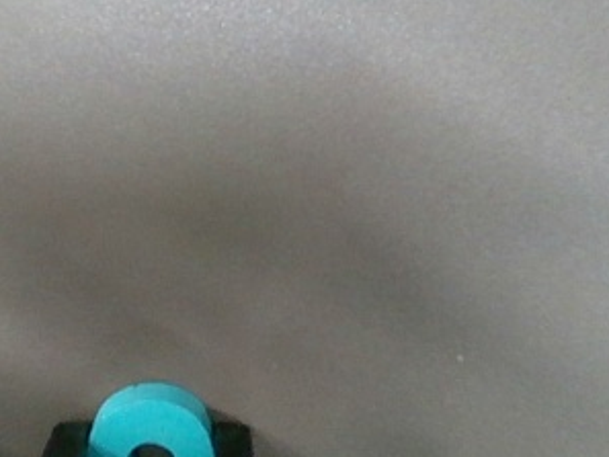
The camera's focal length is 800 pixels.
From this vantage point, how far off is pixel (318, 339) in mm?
157
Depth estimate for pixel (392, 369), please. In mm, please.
161
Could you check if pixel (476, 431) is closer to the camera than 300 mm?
yes
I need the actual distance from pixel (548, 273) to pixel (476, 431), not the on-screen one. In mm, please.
34
